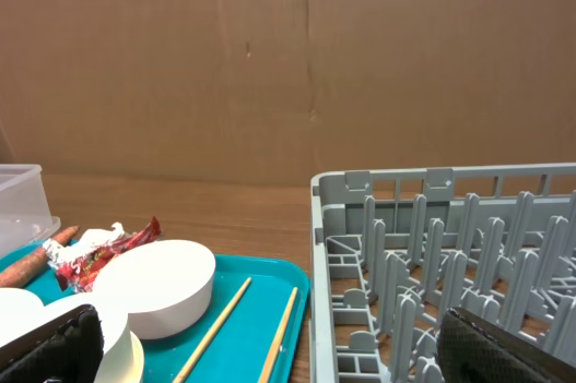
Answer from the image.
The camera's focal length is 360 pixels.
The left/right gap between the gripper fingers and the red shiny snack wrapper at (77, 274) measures 21.7cm left.
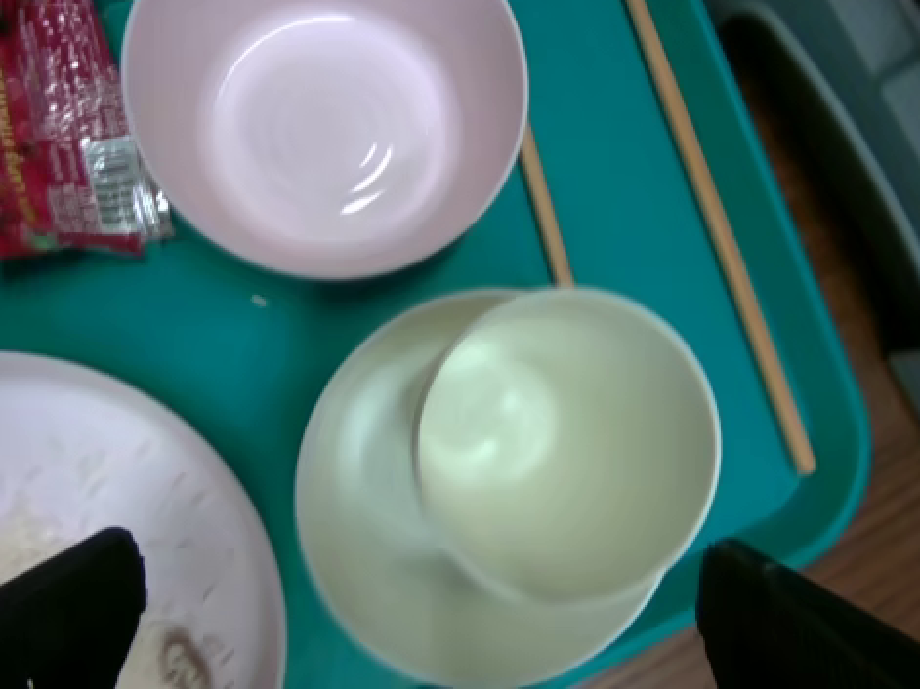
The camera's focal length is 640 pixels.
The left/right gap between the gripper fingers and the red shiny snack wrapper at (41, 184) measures 12.1cm left.
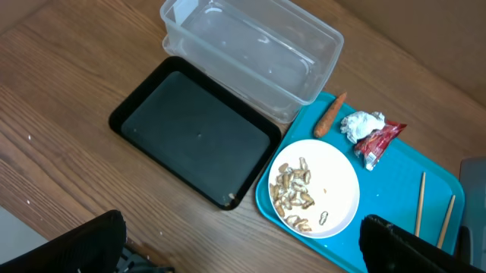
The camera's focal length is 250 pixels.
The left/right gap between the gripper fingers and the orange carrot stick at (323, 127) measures 16.2cm right.
